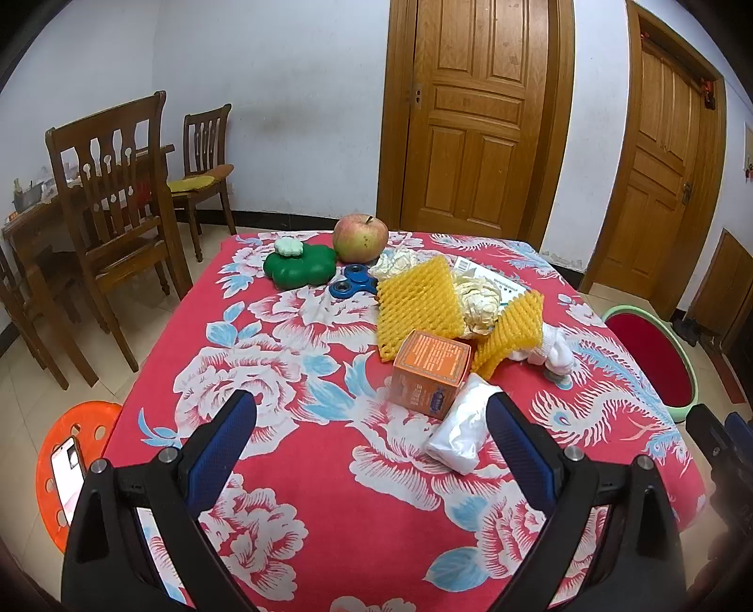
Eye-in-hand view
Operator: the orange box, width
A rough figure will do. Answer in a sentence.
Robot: The real-world width of the orange box is close to 5 centimetres.
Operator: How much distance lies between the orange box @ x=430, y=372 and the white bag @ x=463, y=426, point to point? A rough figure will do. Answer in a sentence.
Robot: The actual distance between the orange box and the white bag is close to 4 centimetres.
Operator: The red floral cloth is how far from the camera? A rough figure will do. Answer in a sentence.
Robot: The distance from the camera to the red floral cloth is 16 centimetres.
